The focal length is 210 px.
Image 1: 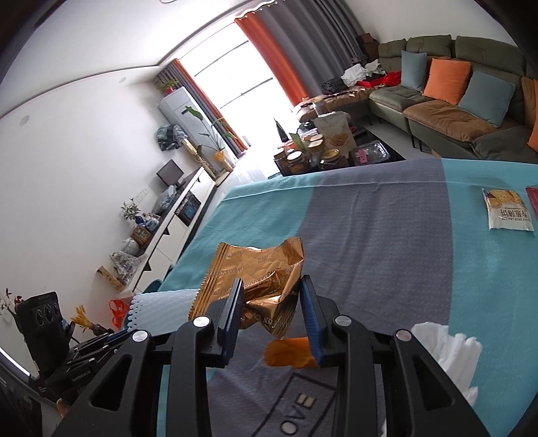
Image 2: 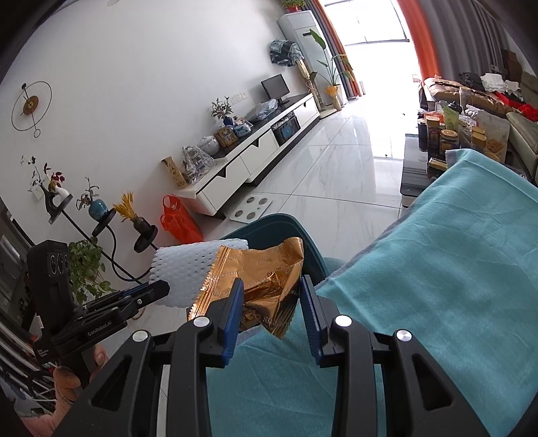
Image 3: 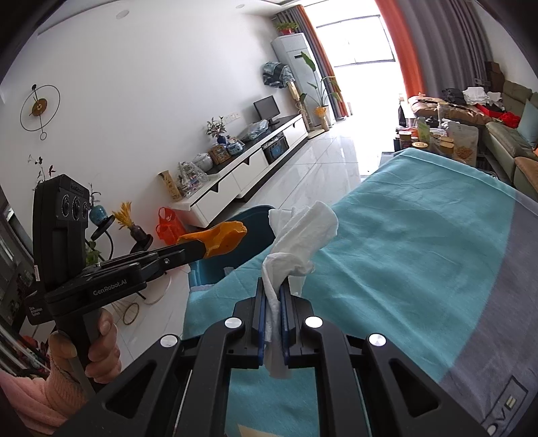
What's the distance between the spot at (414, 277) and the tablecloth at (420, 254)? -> about 27 millimeters
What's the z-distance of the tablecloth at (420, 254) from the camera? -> about 157 millimeters
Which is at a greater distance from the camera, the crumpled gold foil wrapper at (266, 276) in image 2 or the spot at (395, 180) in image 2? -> the spot at (395, 180) in image 2
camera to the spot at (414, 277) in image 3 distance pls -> about 145 millimeters
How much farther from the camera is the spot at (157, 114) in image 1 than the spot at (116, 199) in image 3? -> 1261 millimeters
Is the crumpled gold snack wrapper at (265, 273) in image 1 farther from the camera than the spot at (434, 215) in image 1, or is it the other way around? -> the spot at (434, 215) in image 1
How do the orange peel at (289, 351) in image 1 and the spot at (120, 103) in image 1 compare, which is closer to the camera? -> the orange peel at (289, 351) in image 1
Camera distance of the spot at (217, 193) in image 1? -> about 2724 millimeters
